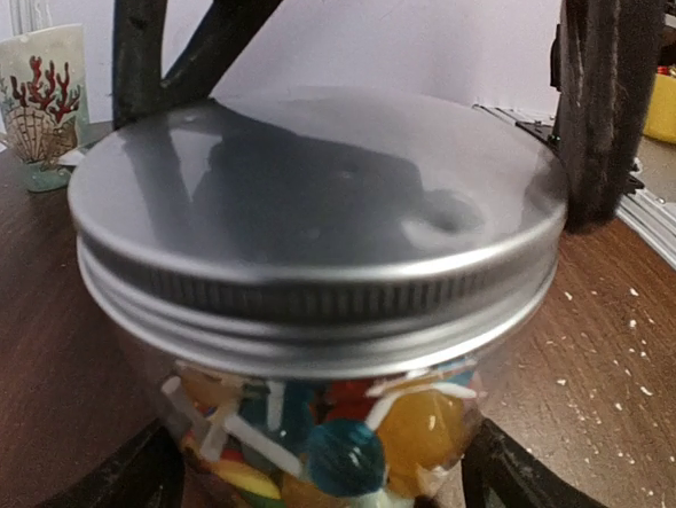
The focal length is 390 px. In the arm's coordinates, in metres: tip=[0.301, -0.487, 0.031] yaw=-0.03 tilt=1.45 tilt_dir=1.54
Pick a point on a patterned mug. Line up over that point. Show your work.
Patterned mug: pixel (36, 69)
Spot straight below the gripper: (323, 478)
Error right in the picture ≈ -0.224 m
Error up in the picture ≈ 0.211 m
Picture right, in the arm's axes = (cos(yaw), sin(yaw)) = (cos(-0.03), sin(-0.03)) = (1.000, -0.030)
Picture up, in the arm's axes = (-sin(yaw), cos(yaw)) = (0.030, 1.000)
Move = error right × picture right + error up × picture up = -0.224 × (1.000, -0.030) + 0.211 × (0.030, 1.000) = (-0.218, 0.218) m
New position = tip + move = (0.301, -0.487) + (-0.218, 0.218) = (0.083, -0.269) m
Distance to move = √((-0.218)² + 0.218²) = 0.308 m
Already lined up (within 0.02 m)? 0.308 ≥ 0.02, so no
